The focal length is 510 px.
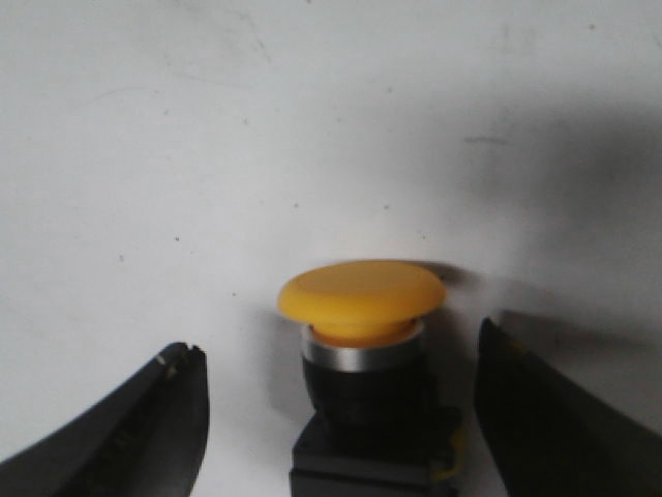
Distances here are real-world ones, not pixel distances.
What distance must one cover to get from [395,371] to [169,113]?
0.330ft

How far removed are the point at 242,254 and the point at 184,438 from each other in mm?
59

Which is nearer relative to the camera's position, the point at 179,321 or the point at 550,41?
the point at 550,41

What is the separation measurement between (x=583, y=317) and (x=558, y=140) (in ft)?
0.138

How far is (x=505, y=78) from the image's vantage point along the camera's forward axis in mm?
122

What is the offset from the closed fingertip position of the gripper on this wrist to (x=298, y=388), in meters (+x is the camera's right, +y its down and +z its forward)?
(-0.012, 0.012, 0.032)

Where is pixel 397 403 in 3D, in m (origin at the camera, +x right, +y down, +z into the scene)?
(0.015, 0.036, 0.111)

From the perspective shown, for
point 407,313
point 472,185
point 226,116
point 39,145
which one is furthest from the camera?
point 39,145

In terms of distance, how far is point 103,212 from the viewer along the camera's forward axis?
0.543ft

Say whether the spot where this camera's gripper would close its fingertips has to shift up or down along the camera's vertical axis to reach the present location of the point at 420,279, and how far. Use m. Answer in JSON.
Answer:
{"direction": "up", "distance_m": 0.022}

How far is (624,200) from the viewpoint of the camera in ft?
0.381

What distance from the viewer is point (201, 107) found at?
0.150m

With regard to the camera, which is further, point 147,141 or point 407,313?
point 147,141

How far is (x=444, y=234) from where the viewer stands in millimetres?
130

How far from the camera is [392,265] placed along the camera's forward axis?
129 millimetres

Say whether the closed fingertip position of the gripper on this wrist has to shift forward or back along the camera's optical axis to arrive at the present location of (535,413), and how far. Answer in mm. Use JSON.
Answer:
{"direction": "back", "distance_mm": 30}

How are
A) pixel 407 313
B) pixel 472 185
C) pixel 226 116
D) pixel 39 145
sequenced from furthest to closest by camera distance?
pixel 39 145
pixel 226 116
pixel 472 185
pixel 407 313

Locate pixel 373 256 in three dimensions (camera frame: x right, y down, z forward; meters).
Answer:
(0.012, 0.005, 0.137)

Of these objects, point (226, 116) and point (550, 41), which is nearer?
point (550, 41)

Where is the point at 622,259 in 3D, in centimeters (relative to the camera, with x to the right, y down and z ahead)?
(6.7, 0.5, 11.8)

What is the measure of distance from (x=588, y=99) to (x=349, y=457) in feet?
0.316

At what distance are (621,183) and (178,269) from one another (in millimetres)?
122

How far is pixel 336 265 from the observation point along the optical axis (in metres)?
0.136

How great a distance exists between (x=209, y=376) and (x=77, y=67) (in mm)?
106

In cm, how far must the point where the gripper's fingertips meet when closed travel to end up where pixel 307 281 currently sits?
2.3

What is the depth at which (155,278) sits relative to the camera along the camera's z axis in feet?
0.529

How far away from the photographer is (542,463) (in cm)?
8.5
